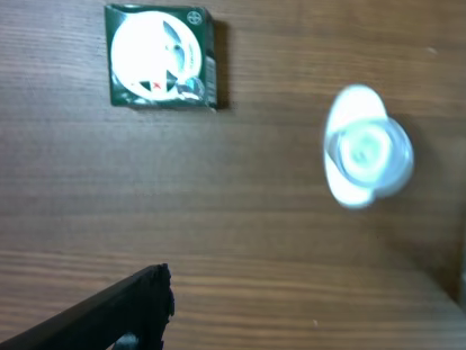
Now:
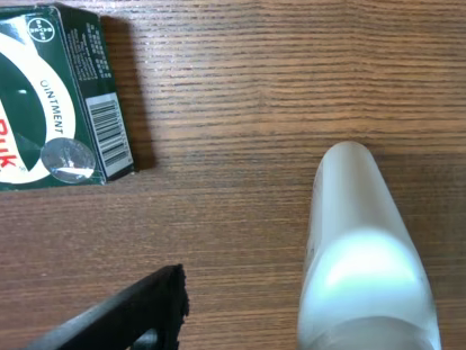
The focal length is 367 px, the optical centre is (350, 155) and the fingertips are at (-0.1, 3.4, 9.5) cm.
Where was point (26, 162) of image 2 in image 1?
[167, 87]
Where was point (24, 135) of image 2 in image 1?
[171, 72]
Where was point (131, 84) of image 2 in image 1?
[222, 58]
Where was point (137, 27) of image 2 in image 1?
[232, 27]
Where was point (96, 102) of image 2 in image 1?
[209, 61]
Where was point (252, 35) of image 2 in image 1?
[295, 37]
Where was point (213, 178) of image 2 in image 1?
[262, 118]
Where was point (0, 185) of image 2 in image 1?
[149, 100]
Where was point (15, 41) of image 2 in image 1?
[180, 21]
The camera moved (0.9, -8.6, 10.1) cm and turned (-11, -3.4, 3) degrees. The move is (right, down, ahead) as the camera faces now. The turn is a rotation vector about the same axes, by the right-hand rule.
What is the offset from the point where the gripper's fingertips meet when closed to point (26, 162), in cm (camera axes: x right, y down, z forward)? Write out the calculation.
In image 1: (167, 87)
Lens distortion: small
Without the rotation = (167, 87) rotated by (11, 3.4, -3) degrees = (179, 23)
Shift in x = 179 − 26 = 153 px
Pixels from centre = 179 − 350 = -171 px
Depth = (focal length × move right − pixels from centre × move ahead) ÷ shift = (367 × 0.9 − (-171) × 10.1) ÷ 153 = (330.3 − (-1727.1)) ÷ 153 = 2057.4 ÷ 153 = 13.4 cm
Right of the camera ≈ -12.0 cm
Down from the camera ≈ 0.3 cm
From the fingertips = (right, down, depth) − fingertips = (-12.0, 0.3, 13.4) − (-0.1, 3.4, 9.5) = (-11.9, -3.1, 3.9) cm
Is that point where the fingertips would close? no
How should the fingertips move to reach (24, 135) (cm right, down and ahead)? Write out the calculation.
In image 1: (171, 72)
Lens distortion: small
Without the rotation = (171, 72) rotated by (11, 3.4, -3) degrees = (181, 7)
Shift in x = 181 − 24 = 157 px
Pixels from centre = 181 − 350 = -169 px
Depth = (focal length × move right − pixels from centre × move ahead) ÷ shift = (367 × 0.9 − (-169) × 10.1) ÷ 157 = (330.3 − (-1706.9)) ÷ 157 = 2037.2 ÷ 157 = 13.0 cm
Right of the camera ≈ -11.7 cm
Down from the camera ≈ -0.7 cm
From the fingertips = (right, down, depth) − fingertips = (-11.7, -0.7, 13.0) − (-0.1, 3.4, 9.5) = (-11.6, -4.1, 3.5) cm
Is that point where the fingertips would close? no
